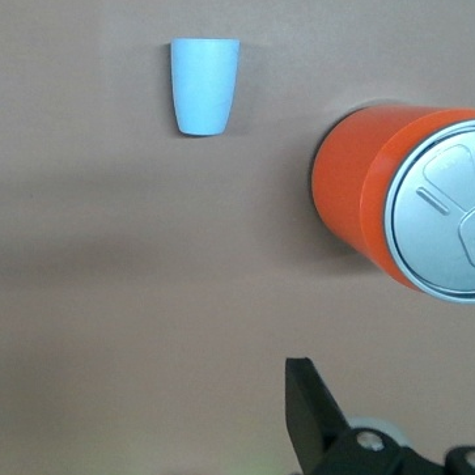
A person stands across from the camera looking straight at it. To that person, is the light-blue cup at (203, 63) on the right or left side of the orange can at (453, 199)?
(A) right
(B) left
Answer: (A)
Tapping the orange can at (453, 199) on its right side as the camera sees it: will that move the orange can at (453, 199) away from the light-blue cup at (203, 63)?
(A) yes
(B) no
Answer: (B)
